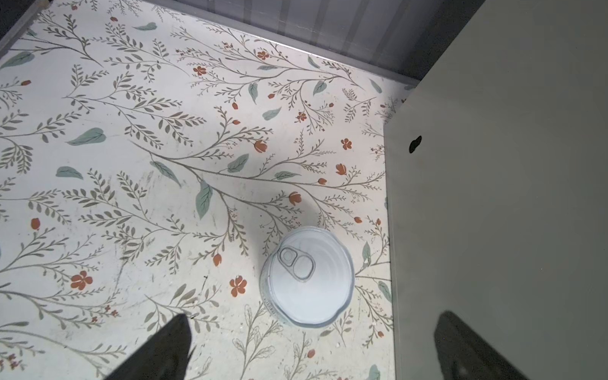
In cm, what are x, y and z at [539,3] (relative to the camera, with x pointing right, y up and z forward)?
(16.4, 12.1, 16.7)

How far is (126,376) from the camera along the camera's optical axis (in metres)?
0.07

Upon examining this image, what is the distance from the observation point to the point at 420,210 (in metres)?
0.26

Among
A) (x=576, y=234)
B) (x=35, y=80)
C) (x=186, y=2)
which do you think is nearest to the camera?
(x=576, y=234)

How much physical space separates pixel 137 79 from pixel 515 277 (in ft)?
1.32

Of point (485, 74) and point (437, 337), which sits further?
point (485, 74)

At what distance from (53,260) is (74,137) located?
11.5 centimetres

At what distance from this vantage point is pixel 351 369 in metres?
0.25

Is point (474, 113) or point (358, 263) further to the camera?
point (358, 263)

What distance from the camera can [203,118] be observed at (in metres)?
0.31

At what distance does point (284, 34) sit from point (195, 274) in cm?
37.7

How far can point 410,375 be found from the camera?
0.771ft

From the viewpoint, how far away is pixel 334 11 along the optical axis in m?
0.39

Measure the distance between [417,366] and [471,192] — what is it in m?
0.15

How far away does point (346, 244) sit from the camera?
0.29 m

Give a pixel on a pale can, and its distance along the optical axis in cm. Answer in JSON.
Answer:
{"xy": [309, 276], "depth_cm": 21.1}

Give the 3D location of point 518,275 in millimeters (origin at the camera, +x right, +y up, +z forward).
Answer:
(133, -50, 156)

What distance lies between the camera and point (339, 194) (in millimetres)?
317
